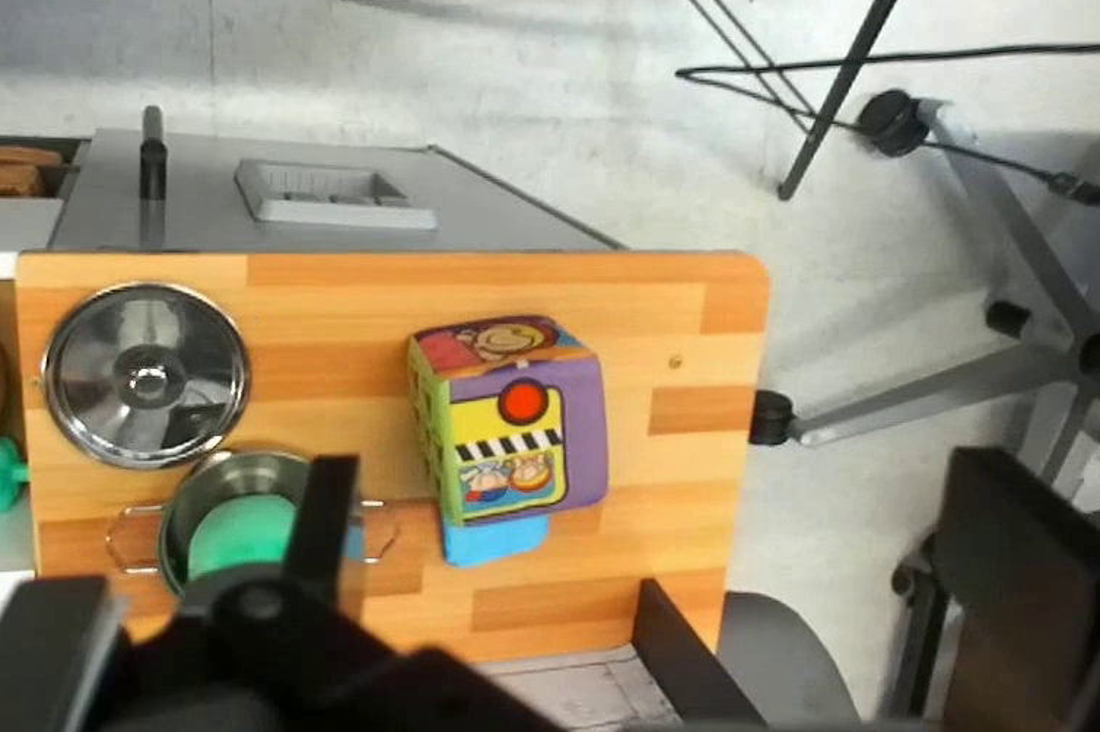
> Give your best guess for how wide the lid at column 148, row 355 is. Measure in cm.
10
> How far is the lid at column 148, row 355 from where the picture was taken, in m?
0.53
